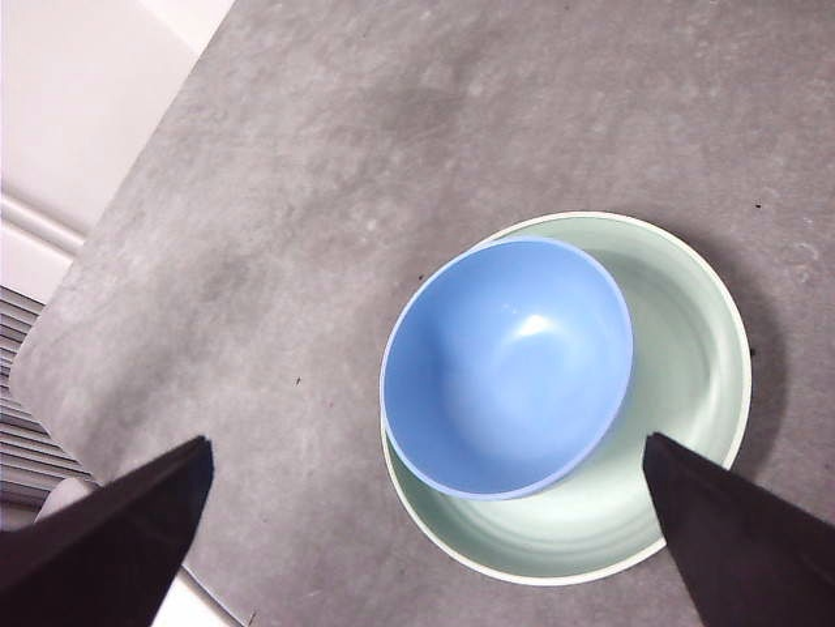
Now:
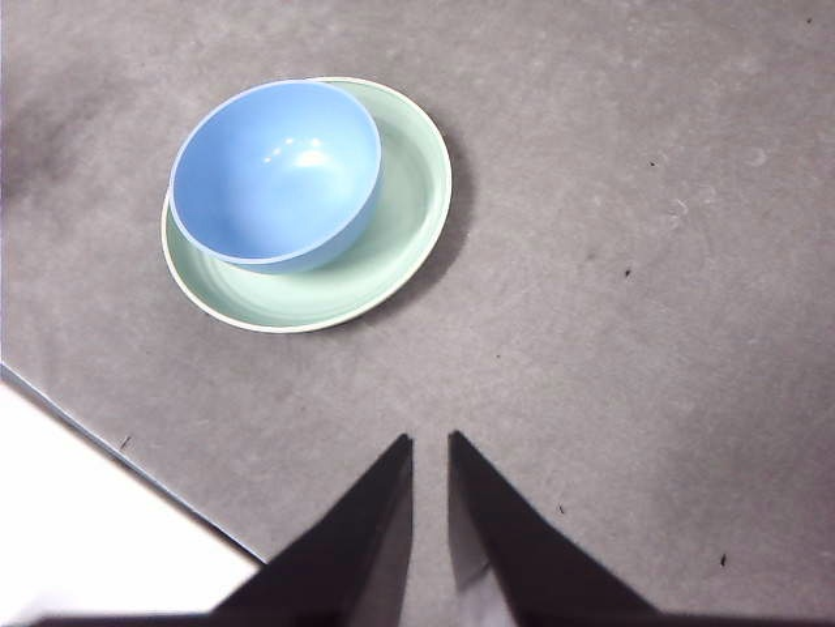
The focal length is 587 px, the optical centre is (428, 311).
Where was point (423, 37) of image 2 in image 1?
[477, 137]
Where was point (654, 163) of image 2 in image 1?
[763, 202]
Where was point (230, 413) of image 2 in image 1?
[336, 581]
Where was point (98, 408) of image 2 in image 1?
[230, 582]
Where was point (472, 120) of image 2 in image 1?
[537, 209]
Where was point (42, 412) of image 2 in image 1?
[190, 589]
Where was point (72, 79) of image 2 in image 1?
[202, 267]
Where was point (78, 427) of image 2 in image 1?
[217, 603]
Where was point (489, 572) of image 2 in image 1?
on the gripper
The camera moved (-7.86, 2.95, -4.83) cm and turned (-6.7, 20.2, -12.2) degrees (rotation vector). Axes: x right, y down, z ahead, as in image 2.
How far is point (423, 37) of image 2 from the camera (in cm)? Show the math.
Match in image 1: (477, 137)
Lens distortion: small
With the camera's turn undone = (477, 137) rotated by (6.7, -20.2, 12.2) degrees = (312, 47)
Parallax in x = 312 - 423 = -111 px
Pixels from centre = 312 - 428 = -116 px
Depth = (focal length * move right - pixels from centre * move ahead) / parallax = (587 * (-7.86) - (-116) * (-4.83)) / (-111) = (-4613.82 - 560.28) / (-111) = -5174.1 / (-111) = 46.6 cm
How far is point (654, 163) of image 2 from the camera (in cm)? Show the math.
Match in image 1: (763, 202)
Lens distortion: small
With the camera's turn undone = (763, 202) rotated by (6.7, -20.2, 12.2) degrees = (551, 193)
Parallax in x = 551 - 654 = -103 px
Pixels from centre = 551 - 428 = 123 px
Depth = (focal length * move right - pixels from centre * move ahead) / parallax = (587 * (-7.86) - 123 * (-4.83)) / (-103) = (-4613.82 - (-594.09)) / (-103) = -4019.73 / (-103) = 39.0 cm
